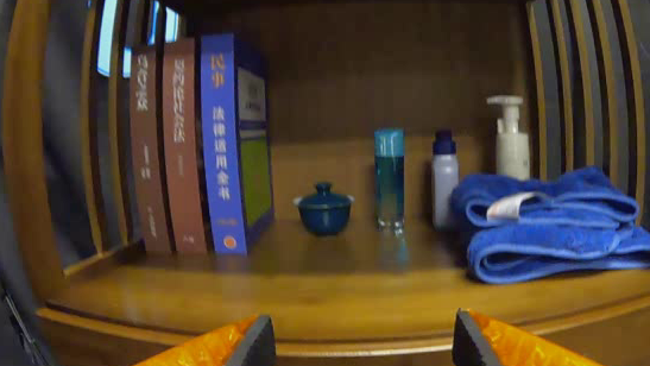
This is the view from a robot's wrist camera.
Prompt: Say the depth of point (131, 126).
Response: 0.399 m

Prompt: Distance from camera to the wooden countertop located at (355, 295): does it exceed 0.1 m?
Response: Yep

Prompt: From this vantage point, how far off is point (528, 120)?
Response: 0.536 m

Prompt: is point (251, 94) behind point (485, 133) depth-wise
Response: Nope

Prompt: From the camera, how far is point (322, 63)?
Response: 0.566 m

Prompt: closest to cam between point (505, 74) and point (325, 266)?
Response: Point (325, 266)

Prompt: Can you estimate how far point (131, 126) is from the wooden countertop located at (355, 295)?
Response: 0.316 m

